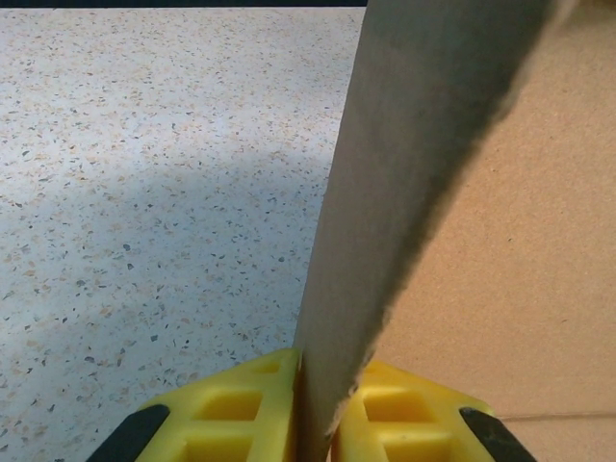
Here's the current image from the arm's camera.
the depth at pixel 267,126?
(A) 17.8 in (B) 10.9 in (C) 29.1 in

(B)

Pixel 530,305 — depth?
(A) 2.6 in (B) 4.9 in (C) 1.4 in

(B)

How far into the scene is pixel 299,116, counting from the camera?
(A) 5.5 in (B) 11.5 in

(B)

